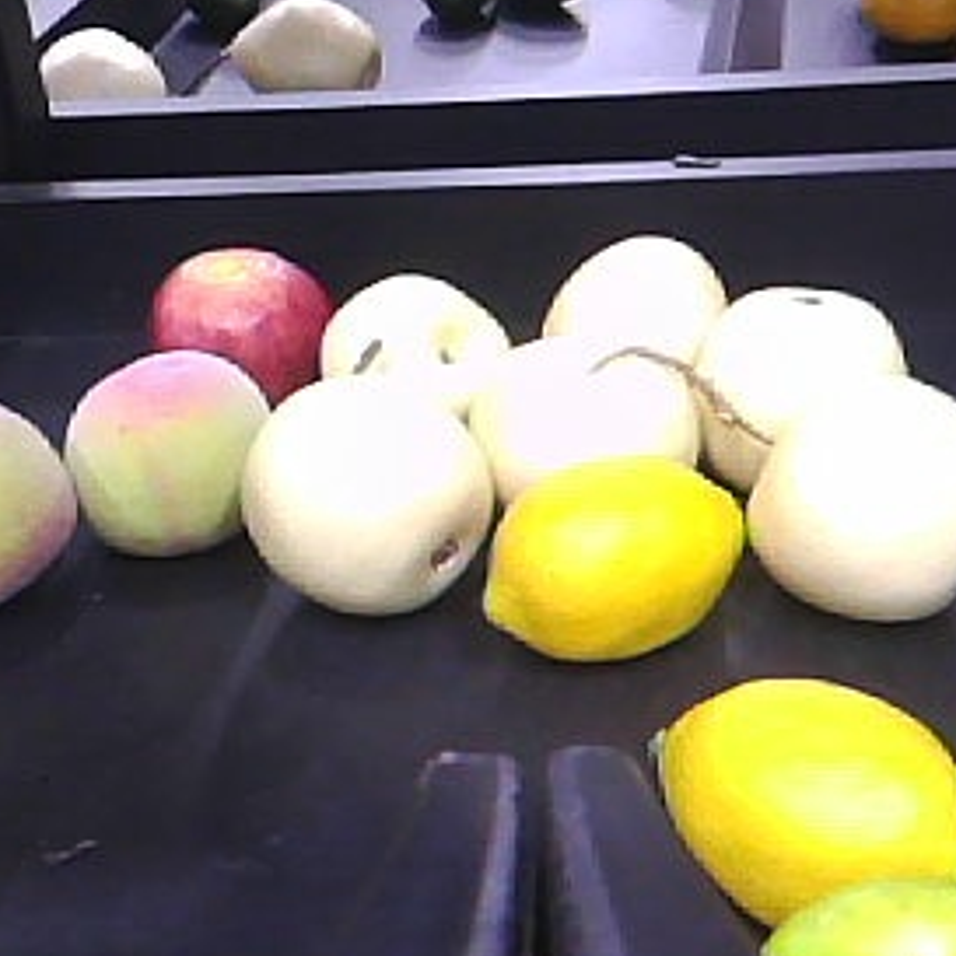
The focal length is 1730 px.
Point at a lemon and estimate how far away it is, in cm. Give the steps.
Position in the image: (614, 555)
Opposite edges: (492, 558), (737, 558)
Size in pixels = 737 - 492 = 245 px
True size: about 8.1 cm
Depth = focal length * true size / size in pixels = 1730 * 8.1 / 245 = 57.2 cm
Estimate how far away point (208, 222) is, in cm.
81.3
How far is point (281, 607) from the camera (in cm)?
62.5
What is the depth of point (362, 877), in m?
0.499
